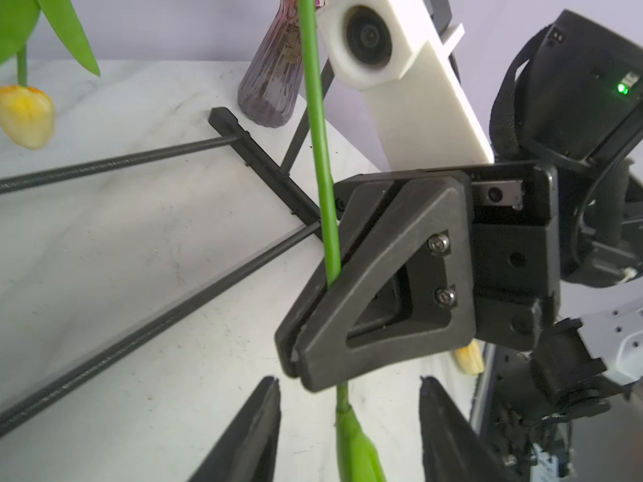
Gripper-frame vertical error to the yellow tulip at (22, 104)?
1.8 inches up.
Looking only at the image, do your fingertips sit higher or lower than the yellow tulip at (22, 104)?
Lower.
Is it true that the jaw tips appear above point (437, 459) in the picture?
Yes.
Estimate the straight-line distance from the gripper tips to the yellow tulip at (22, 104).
14.8 inches.
